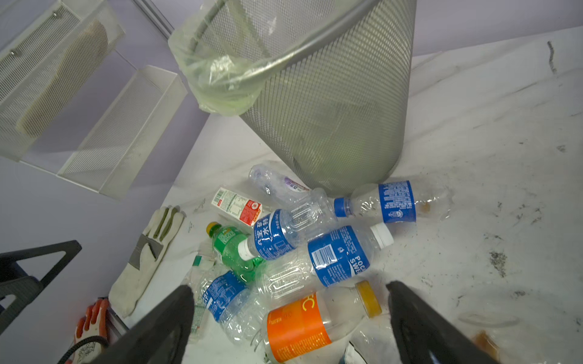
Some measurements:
Operator: Hey, could you tell me where the bottle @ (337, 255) sits relative to the gripper camera? Give me x, y, z in centimetres, with the axes defined as x right, y down, z forward.
Robot: [6.7, 10.2, 28.0]
